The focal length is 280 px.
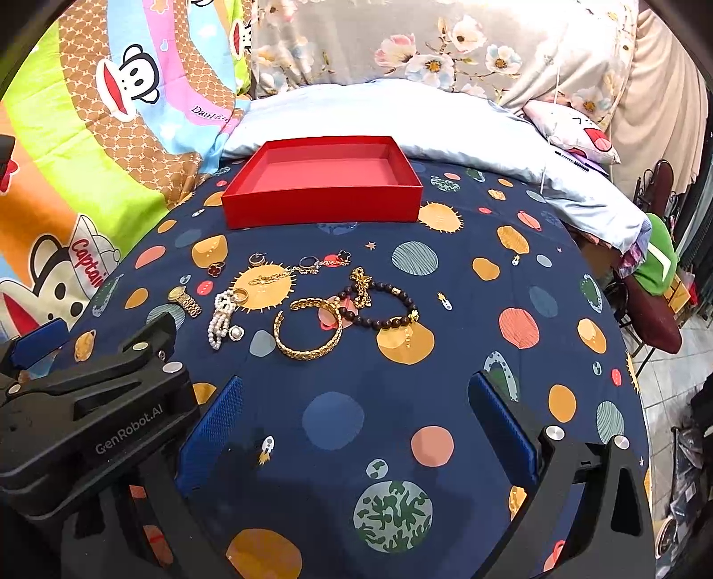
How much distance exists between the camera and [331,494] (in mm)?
143

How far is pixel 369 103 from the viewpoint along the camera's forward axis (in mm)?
775

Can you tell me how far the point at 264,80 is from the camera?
3.002ft

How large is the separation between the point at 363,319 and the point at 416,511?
0.155 meters

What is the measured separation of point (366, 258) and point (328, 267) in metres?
0.041

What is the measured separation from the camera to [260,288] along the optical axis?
25.8 cm

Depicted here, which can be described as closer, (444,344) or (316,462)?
(316,462)

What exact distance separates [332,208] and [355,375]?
0.196 meters

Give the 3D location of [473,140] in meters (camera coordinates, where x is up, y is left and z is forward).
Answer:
(0.380, -0.278, 0.541)

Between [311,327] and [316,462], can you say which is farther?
[311,327]

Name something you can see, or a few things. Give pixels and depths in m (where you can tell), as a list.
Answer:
- bangle [309,329]
- red box [321,207]: 0.307 m
- bead bracelet [383,305]

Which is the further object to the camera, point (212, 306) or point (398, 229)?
point (398, 229)

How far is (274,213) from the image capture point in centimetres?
30.7

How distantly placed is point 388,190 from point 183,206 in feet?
1.111

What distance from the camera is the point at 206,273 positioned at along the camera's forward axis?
0.889 ft

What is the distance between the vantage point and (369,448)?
16.5 centimetres

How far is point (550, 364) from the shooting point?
203mm

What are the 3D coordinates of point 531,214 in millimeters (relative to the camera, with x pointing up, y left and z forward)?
(143, -293, 383)
